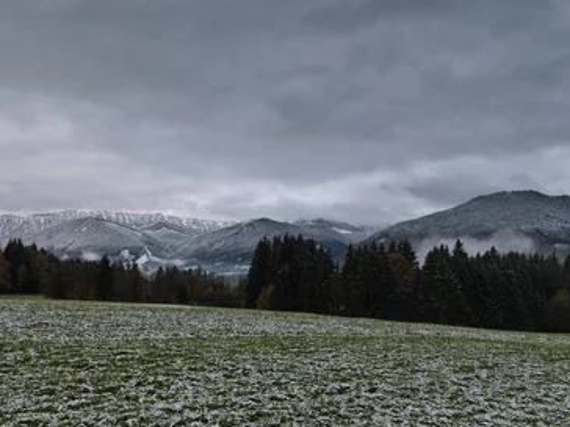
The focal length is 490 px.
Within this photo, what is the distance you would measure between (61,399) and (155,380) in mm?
3778

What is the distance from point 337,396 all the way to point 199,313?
112 ft

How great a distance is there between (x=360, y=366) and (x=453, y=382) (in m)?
4.86

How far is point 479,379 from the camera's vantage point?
23.1 m

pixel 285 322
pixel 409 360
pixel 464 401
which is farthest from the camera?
pixel 285 322

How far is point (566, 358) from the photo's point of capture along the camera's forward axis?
3126 centimetres

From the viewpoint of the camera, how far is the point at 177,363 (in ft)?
78.6

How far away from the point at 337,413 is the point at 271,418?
2.35m

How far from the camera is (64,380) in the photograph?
65.8ft

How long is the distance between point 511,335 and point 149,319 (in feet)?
123

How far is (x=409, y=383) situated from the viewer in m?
21.5

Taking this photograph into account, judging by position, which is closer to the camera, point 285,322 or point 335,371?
point 335,371

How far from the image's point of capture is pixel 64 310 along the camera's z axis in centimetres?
4571

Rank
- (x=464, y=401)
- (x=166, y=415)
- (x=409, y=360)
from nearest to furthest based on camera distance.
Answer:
(x=166, y=415), (x=464, y=401), (x=409, y=360)

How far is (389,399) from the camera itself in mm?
18596

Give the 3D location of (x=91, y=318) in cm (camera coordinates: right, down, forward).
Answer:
(-1514, 848, 4094)

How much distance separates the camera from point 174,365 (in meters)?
23.6

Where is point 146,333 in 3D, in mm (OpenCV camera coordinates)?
(-9182, 8253, 34297)

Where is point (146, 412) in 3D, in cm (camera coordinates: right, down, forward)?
(-434, 640, 1616)

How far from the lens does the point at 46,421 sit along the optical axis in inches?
594

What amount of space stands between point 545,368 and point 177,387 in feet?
69.1

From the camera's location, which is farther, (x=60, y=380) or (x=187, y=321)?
(x=187, y=321)
